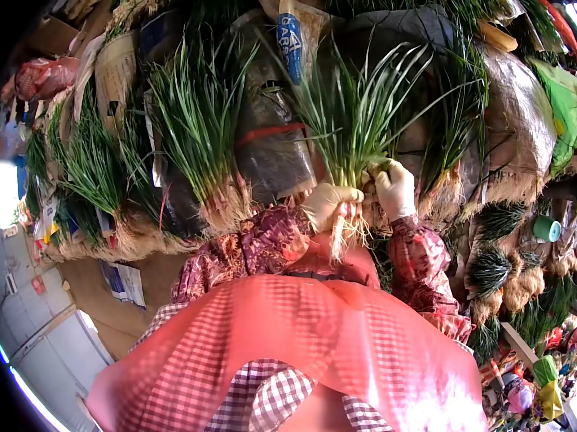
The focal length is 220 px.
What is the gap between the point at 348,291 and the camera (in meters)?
0.238

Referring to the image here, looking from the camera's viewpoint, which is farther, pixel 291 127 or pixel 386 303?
pixel 291 127

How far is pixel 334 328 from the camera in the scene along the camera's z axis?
0.621ft

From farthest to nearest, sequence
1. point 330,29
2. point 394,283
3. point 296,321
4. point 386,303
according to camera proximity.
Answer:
point 330,29, point 394,283, point 386,303, point 296,321

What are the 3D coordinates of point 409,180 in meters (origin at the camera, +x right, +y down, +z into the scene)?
(0.204, -0.061, 0.334)

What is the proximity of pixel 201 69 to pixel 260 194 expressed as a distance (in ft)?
1.216

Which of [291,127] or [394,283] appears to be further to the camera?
[291,127]

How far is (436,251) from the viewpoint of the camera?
298 mm

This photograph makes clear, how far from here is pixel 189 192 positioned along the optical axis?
0.560 meters

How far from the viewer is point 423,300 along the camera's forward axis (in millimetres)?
295

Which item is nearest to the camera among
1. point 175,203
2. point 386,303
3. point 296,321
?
point 296,321

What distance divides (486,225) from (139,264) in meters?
2.728

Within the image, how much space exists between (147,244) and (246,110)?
76.8cm

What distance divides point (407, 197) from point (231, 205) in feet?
1.339

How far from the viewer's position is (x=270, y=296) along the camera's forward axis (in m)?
0.231

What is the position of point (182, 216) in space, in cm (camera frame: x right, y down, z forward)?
(-30.3, 0.2, 57.8)

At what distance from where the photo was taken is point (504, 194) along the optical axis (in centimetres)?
41.2

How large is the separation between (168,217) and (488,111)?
3.157 ft

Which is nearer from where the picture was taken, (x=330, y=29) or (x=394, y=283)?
(x=394, y=283)

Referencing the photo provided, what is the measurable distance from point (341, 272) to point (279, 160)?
285 mm

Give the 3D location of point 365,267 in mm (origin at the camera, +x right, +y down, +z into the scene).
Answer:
(183, 125, 499)

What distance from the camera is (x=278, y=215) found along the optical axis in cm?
34.6

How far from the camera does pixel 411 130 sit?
1.429 feet
